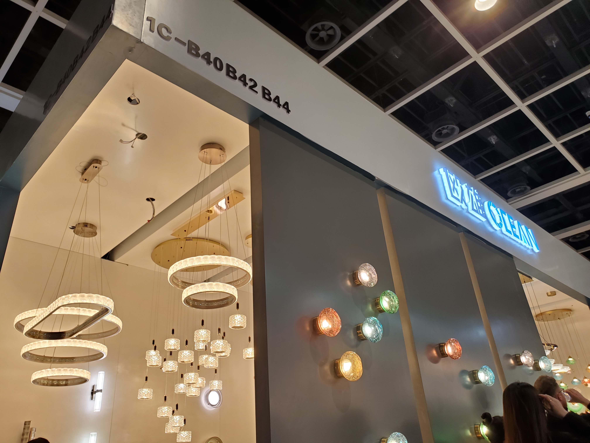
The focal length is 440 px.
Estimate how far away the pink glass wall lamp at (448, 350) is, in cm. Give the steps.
Opposite edges: (438, 348), (461, 348)
Actual size ≈ 16.0 cm
Apparent size = 461 − 438 = 23 px
Distance from the camera = focal length × actual size / apparent size = 440 × 16.0 / 23 = 306.1 cm
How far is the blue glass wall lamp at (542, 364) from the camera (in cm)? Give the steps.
Opposite edges: (533, 364), (552, 364)
Actual size ≈ 18.0 cm
Apparent size = 552 − 533 = 19 px
Distance from the camera = focal length × actual size / apparent size = 440 × 18.0 / 19 = 416.8 cm
